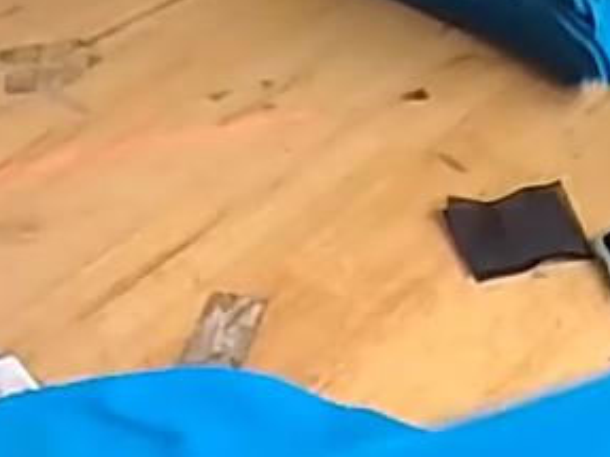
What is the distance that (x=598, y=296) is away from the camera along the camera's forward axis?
0.68 m

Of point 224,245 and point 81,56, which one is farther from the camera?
point 81,56

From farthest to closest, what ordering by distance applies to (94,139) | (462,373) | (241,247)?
(94,139)
(241,247)
(462,373)

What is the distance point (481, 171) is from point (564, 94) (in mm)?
117

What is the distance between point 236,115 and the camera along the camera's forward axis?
828 mm

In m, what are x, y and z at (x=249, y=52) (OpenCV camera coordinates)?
(-0.040, -0.127, 0.876)

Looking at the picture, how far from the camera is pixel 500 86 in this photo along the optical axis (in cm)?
84.7

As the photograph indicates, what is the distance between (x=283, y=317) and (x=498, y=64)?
29.3 cm

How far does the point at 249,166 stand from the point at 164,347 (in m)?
0.16

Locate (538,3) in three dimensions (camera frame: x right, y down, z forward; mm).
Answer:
(157, -152, 817)

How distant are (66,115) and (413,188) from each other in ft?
0.80

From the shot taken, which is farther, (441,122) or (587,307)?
(441,122)

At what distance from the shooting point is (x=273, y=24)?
899mm

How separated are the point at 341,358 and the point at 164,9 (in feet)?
1.25

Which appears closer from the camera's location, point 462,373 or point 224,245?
point 462,373

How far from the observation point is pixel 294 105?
83.1cm

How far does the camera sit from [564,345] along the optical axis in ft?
2.12

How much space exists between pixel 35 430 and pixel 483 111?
41.7 centimetres

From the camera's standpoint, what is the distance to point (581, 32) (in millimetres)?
793

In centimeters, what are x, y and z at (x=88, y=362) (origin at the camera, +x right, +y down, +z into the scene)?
(-11.5, 7.1, 64.5)

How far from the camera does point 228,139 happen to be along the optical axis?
31.52 inches

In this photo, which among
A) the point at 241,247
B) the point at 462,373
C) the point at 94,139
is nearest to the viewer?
the point at 462,373

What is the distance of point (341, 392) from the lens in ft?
2.05
